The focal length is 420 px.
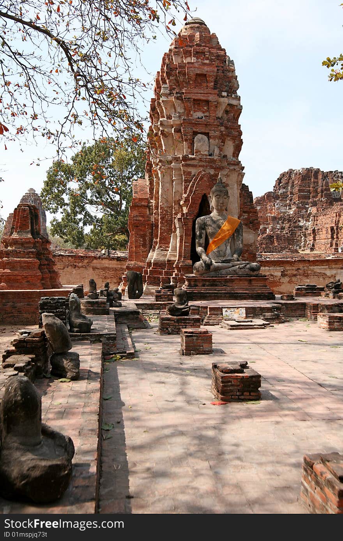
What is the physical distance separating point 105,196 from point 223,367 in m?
24.9

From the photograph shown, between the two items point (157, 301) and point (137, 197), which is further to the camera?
point (137, 197)

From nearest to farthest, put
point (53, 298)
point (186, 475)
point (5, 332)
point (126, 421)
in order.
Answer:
point (186, 475) → point (126, 421) → point (53, 298) → point (5, 332)

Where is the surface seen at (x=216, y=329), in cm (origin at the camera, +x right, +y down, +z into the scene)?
(104, 137, 966)

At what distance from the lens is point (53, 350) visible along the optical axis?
505 centimetres

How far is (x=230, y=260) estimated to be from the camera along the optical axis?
522 inches

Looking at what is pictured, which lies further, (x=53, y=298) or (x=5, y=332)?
(x=5, y=332)

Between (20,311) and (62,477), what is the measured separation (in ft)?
37.1

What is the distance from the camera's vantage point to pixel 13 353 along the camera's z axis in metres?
5.29

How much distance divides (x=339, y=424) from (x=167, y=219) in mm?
12506

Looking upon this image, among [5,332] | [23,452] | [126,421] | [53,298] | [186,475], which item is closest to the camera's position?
[23,452]

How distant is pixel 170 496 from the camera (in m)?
2.86

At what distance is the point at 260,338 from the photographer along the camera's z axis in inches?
334

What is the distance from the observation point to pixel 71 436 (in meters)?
3.24

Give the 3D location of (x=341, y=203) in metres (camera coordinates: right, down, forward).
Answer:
(11.99, -4.74, 29.45)

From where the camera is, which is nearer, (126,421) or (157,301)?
(126,421)

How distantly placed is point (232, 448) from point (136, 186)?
1624 centimetres

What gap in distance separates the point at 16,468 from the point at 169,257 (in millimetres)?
12969

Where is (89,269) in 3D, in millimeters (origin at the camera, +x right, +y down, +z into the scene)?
(-4253, -71, 21656)

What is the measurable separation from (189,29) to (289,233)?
16.8 meters

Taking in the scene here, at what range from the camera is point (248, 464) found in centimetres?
331

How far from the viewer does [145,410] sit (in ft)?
14.7

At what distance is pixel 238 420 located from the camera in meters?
4.20
